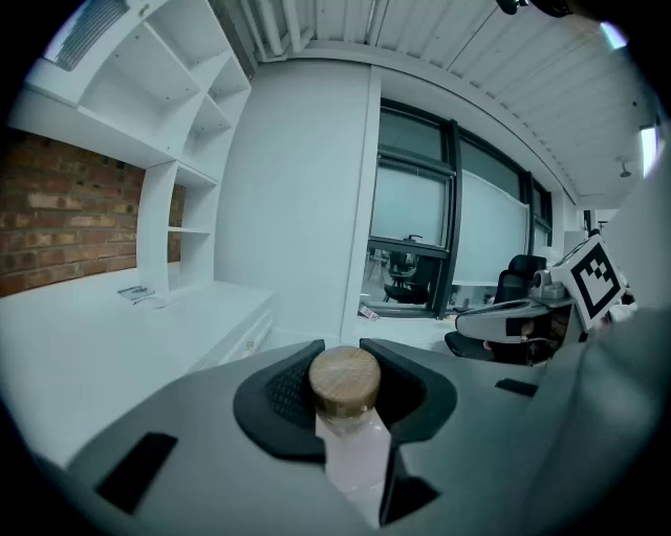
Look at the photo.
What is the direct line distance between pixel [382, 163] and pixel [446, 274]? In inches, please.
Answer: 48.1 inches
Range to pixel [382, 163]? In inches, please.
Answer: 50.0 inches
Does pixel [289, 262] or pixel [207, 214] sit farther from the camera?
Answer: pixel [289, 262]
